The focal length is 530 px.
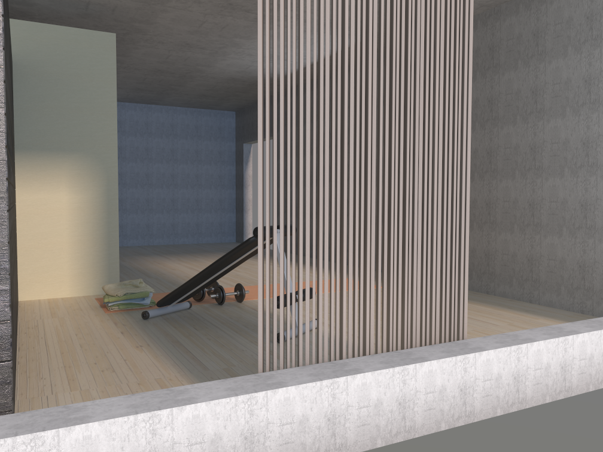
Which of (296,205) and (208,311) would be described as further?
(296,205)

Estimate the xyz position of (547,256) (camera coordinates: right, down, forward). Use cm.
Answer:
(214, 27, 461)

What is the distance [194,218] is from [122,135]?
7.01 ft

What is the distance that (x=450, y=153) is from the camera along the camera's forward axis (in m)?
2.48

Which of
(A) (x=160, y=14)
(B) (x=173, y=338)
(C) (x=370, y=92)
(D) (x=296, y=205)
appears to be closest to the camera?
(C) (x=370, y=92)

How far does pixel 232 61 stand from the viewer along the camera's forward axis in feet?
23.4

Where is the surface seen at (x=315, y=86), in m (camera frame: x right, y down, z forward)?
(0.06, -0.56, 2.13)

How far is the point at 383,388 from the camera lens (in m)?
2.10

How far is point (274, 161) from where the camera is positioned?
206 cm

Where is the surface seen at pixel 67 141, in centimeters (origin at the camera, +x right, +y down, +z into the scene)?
(-218, -78, 494)

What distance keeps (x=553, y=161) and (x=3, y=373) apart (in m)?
4.28

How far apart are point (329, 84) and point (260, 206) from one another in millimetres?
6102

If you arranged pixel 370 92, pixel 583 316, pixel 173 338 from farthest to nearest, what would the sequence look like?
pixel 583 316
pixel 173 338
pixel 370 92

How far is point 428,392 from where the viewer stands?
2.21 m

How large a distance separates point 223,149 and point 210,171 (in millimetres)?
541

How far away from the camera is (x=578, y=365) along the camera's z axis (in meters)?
2.67

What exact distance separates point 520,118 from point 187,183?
24.2ft

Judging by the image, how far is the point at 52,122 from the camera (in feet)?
16.0

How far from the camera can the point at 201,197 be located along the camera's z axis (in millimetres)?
10973

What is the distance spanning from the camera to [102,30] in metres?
5.81

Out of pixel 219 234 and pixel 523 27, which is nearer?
pixel 523 27

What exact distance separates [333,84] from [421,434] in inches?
58.9

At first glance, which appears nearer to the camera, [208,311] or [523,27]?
[208,311]
